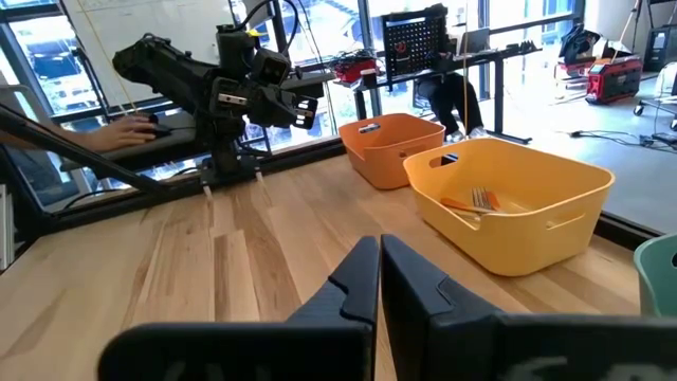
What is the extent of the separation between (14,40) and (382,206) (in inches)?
143.91

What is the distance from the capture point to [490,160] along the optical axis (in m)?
0.476

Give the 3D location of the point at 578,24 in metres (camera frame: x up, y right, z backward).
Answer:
(1.979, 2.783, -4.053)

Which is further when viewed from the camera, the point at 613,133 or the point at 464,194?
the point at 613,133

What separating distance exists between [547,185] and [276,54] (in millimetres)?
435

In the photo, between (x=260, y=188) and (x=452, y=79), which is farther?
(x=452, y=79)

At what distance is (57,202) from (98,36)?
102.91 inches

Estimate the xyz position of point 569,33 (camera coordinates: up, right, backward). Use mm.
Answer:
(1883, 2690, -4066)

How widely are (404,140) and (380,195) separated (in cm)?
18.7

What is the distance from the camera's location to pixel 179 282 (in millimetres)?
421

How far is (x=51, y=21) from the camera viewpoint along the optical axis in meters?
2.724

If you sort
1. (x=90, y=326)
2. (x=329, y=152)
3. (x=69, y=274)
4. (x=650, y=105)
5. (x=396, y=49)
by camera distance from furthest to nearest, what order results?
(x=650, y=105), (x=396, y=49), (x=329, y=152), (x=69, y=274), (x=90, y=326)

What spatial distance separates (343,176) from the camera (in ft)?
2.171

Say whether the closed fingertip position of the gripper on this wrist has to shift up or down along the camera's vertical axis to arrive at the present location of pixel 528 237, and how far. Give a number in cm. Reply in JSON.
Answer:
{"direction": "down", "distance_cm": 2.3}

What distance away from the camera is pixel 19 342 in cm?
36.3

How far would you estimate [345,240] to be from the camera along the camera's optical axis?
1.469 feet

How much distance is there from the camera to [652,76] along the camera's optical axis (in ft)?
12.254

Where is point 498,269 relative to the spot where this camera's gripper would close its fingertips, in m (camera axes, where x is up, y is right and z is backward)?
(-0.058, 0.138, -0.220)

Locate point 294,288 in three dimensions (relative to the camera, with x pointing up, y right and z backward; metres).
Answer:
(-0.107, -0.055, -0.375)

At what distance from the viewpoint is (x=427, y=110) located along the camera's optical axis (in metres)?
3.543

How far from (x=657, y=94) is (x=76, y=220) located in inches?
170.47

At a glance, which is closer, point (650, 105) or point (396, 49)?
point (396, 49)

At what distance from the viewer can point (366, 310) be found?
0.061 meters

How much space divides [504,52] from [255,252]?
111.46 inches

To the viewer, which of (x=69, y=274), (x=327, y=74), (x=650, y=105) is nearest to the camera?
(x=69, y=274)

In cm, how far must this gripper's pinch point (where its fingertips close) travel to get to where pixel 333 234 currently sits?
36.4

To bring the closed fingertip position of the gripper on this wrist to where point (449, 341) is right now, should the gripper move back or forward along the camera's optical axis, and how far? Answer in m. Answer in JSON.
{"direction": "back", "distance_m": 0.058}
